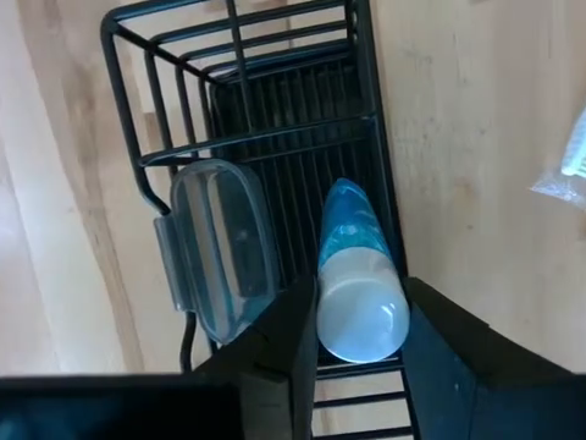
How far is the spot at pixel <115, 341> beyond the spot at pixel <214, 36> as seen from the camera? No need to be exact.
4 centimeters

How far is the spot at pixel <427, 157> beyond the spot at pixel <465, 390> as seen from the camera? No need to be exact.
14 centimeters

What distance is the spot at pixel <288, 36> from the camera at? No need to be exact.
19 centimeters

Give me the direct distance from the spot at pixel <427, 157> to the spot at pixel <272, 213>. No need to be exact.
9 centimeters

From where this photo was taken, how far away is the spot at pixel <224, 127>? No need to be exact.
21 centimeters

Checking: how far is the spot at pixel <272, 213> from my camera right now? No need to be exact.
21 centimeters

